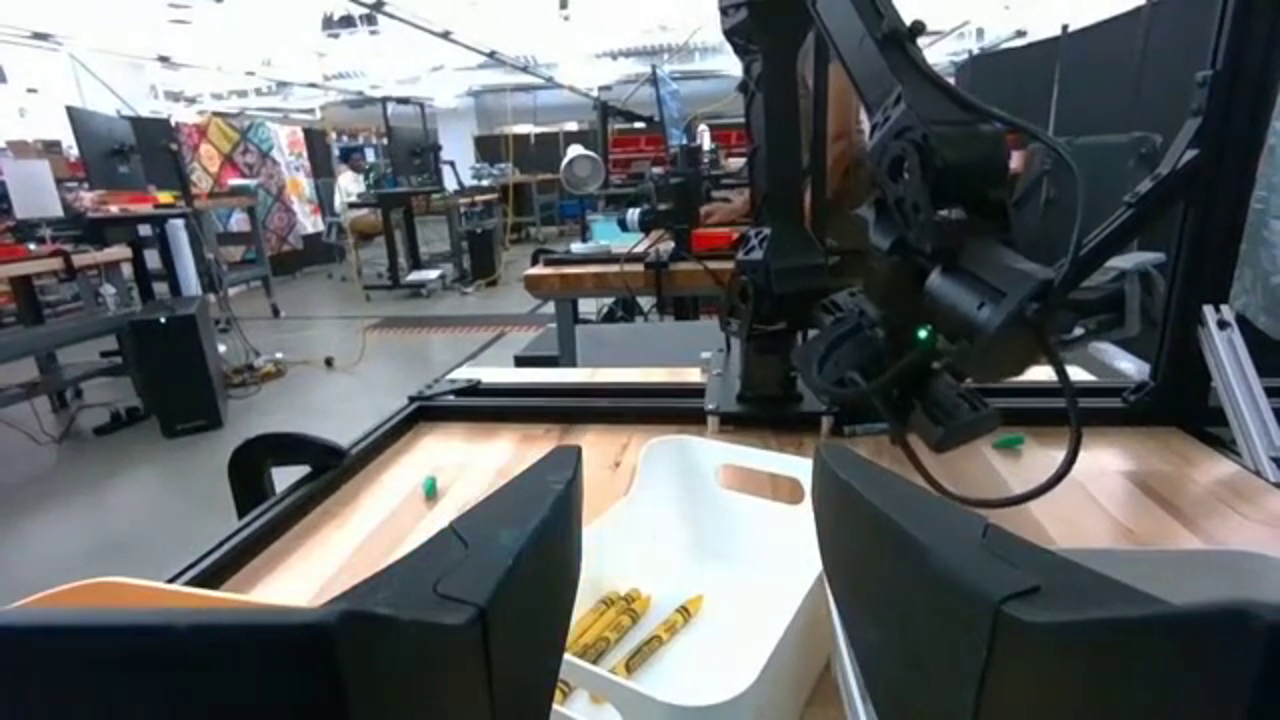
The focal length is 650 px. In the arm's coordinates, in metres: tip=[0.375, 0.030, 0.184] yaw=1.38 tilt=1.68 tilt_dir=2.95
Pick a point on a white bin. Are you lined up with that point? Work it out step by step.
White bin: pixel (691, 539)
Spot straight below the gripper: below the picture
Gap right in the picture ≈ 0.011 m
Gap up in the picture ≈ 0.268 m
Picture right, in the arm's axes = (cos(yaw), sin(yaw)) = (cos(1.38), sin(1.38)) = (0.190, 0.982)
Picture up, in the arm's axes = (-sin(yaw), cos(yaw)) = (-0.982, 0.190)
Move = gap right × picture right + gap up × picture up = 0.011 × (0.190, 0.982) + 0.268 × (-0.982, 0.190) = (-0.261, 0.062) m
Goal = tip + move = (0.375, 0.030) + (-0.261, 0.062) = (0.114, 0.092) m
Distance to move = √((-0.261)² + 0.062²) = 0.268 m
Lined up (within 0.02 m)? 0.268 ≥ 0.02, so no
